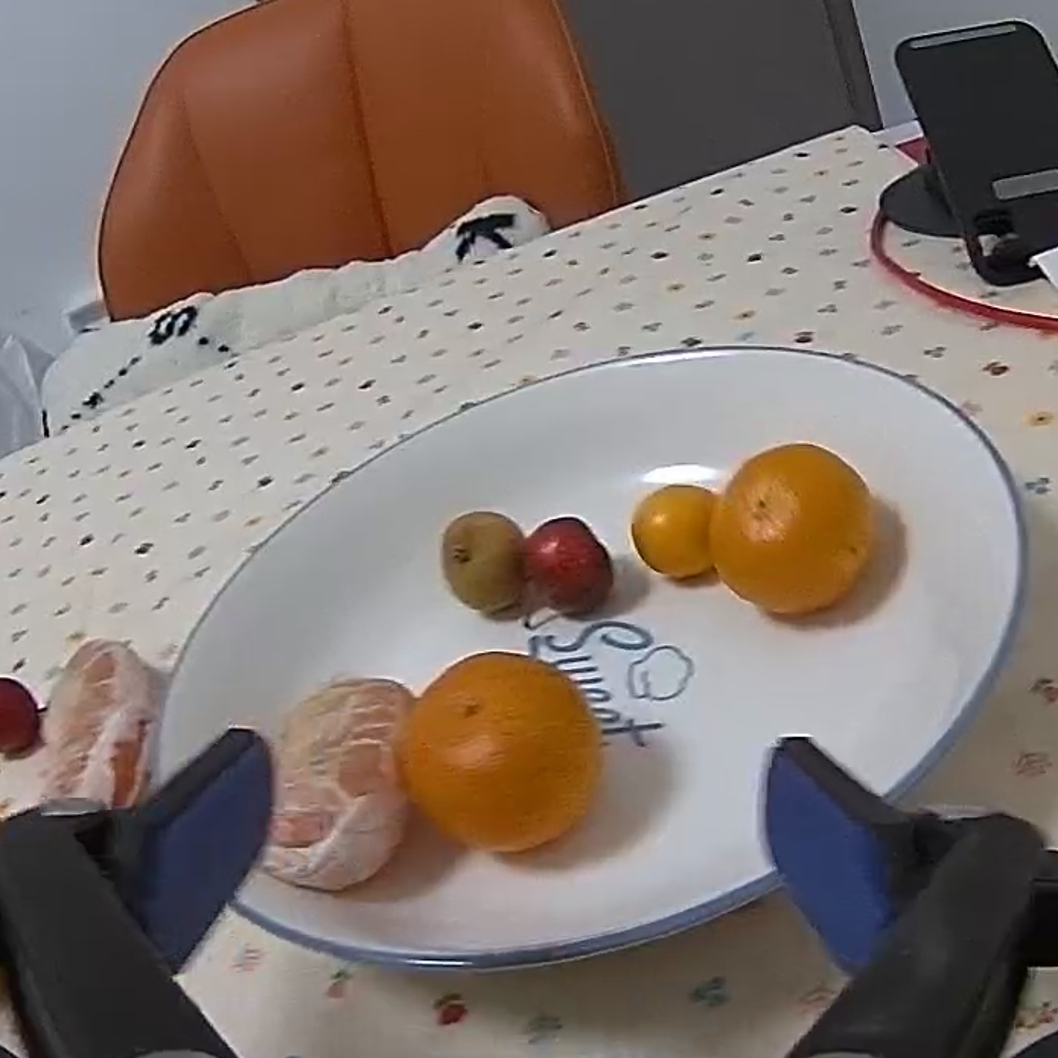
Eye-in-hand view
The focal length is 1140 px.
[request] If a spotlight sweeping sideways lit the dark red fruit seen at (2, 710) first and then the small orange fruit seen at (500, 737), which way was it moving, right or left? Return JSON.
[reply] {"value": "right"}
[request] If the arm drove the camera straight at either of the dark phone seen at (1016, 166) or the small orange fruit seen at (500, 737) at the same speed, which would leave more time to stop before impact? Return JSON.
[reply] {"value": "the dark phone"}
[request] If the robot grabbed the dark red fruit seen at (2, 710) when it meant to grab the dark phone, did it err to the right or left? Return JSON.
[reply] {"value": "left"}
[request] If the picture loses rows of pixels from its top, does the dark red fruit seen at (2, 710) outlast the dark phone? Return JSON.
[reply] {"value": "yes"}
[request] Considering only the dark red fruit seen at (2, 710) and the small orange fruit seen at (500, 737), is the dark red fruit seen at (2, 710) in the background or the foreground? Return JSON.
[reply] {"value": "the background"}
[request] For the dark phone to be deleted by the crop, which half of the frame should be trimmed off, left or right? Return JSON.
[reply] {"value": "right"}
